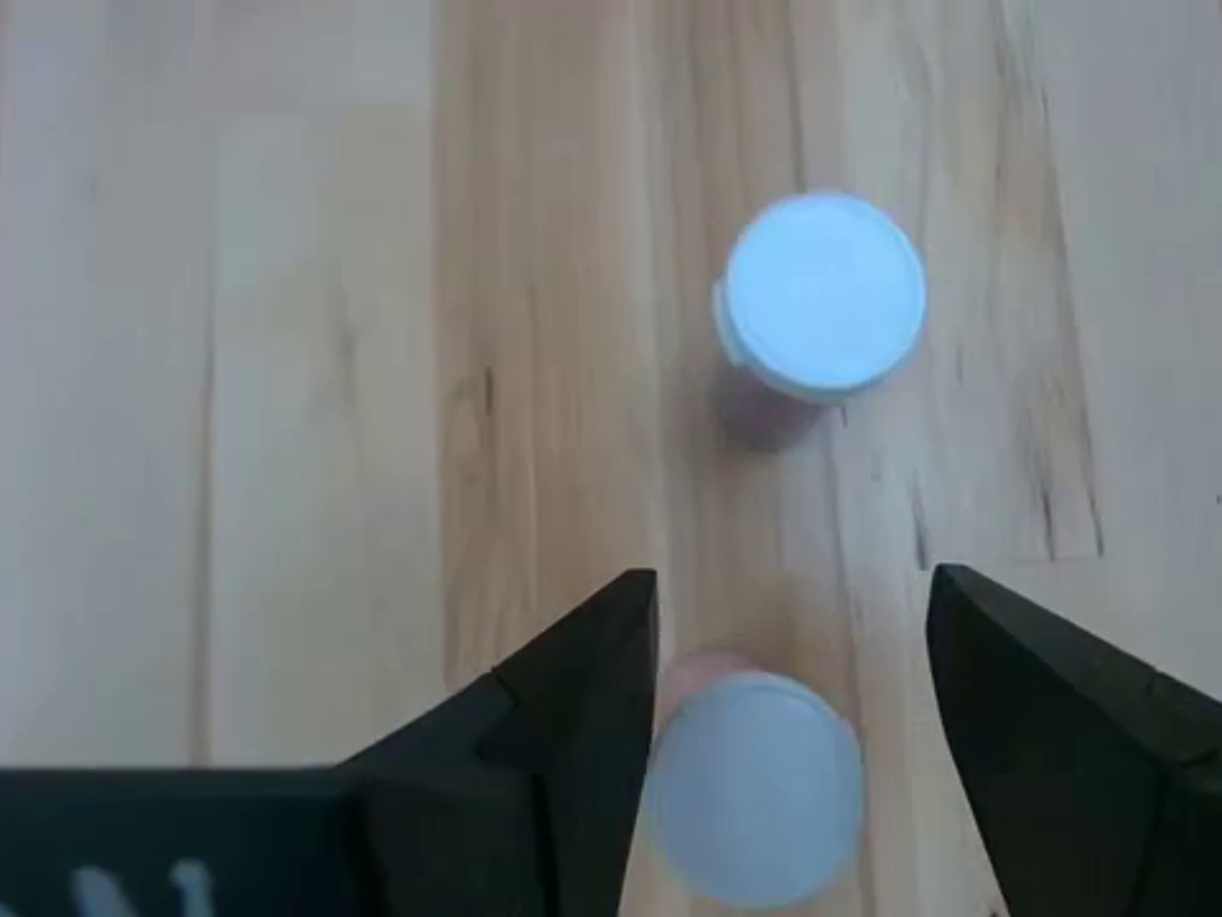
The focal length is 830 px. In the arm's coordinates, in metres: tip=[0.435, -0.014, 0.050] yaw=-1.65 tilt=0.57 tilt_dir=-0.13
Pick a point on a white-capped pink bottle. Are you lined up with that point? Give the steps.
White-capped pink bottle: at (754, 780)
Spot straight below the gripper: (763, 615)
Error right in the image ~ -0.006 m
Error up in the image ~ -0.021 m
Image right, in the arm's axes = (cos(yaw), sin(yaw)) = (cos(-1.65), sin(-1.65)) = (-0.079, -0.997)
Image up, in the arm's axes = (-sin(yaw), cos(yaw)) = (0.997, -0.079)
Move = error right * image right + error up * image up = -0.006 * (-0.079, -0.997) + (-0.021) * (0.997, -0.079) = (-0.020, 0.008) m
Target = tip + move = (0.435, -0.014) + (-0.020, 0.008) = (0.415, -0.006) m
Distance to move = sqrt((-0.020)**2 + 0.008**2) = 0.022 m
Lined up (within 0.02 m)? 0.022 >= 0.02, so no
